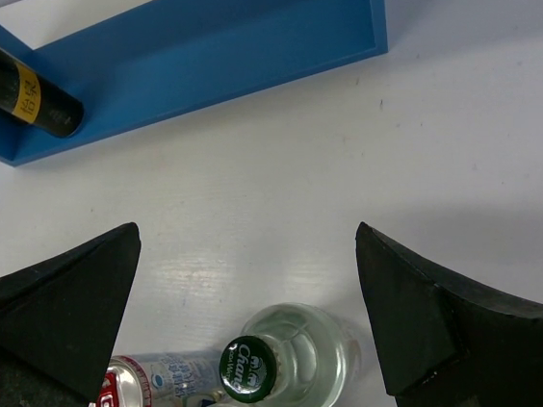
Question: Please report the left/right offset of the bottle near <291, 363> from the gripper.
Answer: right: 2.0 cm

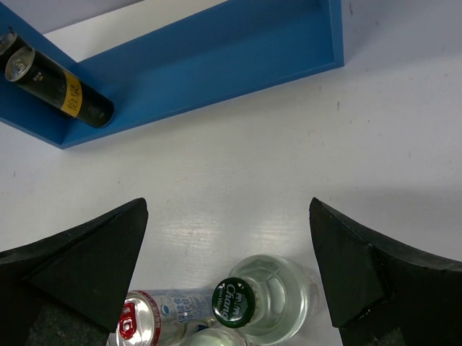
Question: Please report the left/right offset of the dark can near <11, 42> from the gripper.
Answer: left: 31.4 cm

